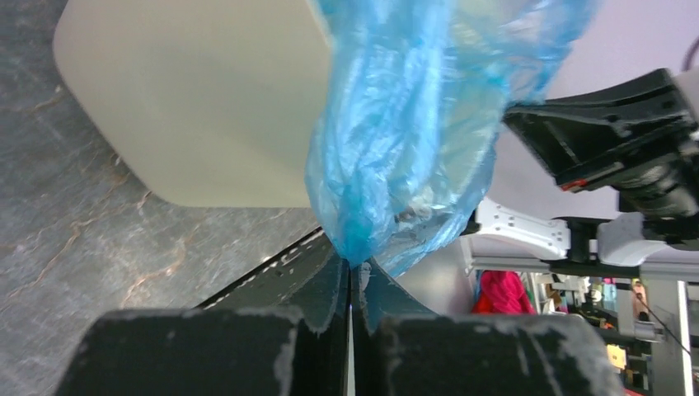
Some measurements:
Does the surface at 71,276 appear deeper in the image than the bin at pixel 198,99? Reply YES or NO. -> YES
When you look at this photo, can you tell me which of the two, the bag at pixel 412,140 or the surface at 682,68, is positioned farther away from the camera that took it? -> the surface at 682,68
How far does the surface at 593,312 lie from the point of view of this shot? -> about 1.23 m
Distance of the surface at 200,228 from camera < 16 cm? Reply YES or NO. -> NO
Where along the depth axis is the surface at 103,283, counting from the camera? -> about 0.28 m
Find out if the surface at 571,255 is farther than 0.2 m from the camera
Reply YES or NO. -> YES
